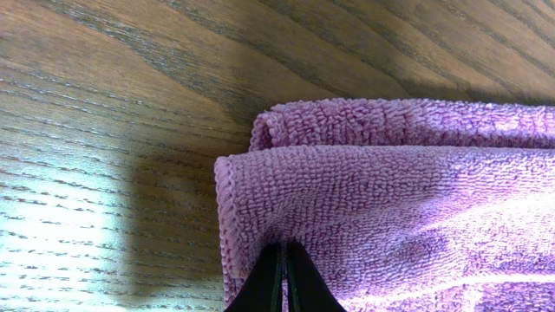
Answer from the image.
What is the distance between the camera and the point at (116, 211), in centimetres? 8.3 cm
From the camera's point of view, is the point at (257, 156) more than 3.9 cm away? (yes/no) yes
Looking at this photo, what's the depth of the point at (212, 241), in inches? 3.7 in
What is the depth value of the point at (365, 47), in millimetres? 100 mm
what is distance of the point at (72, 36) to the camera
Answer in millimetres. 73 mm
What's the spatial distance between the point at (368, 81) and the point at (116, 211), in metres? 0.094 m
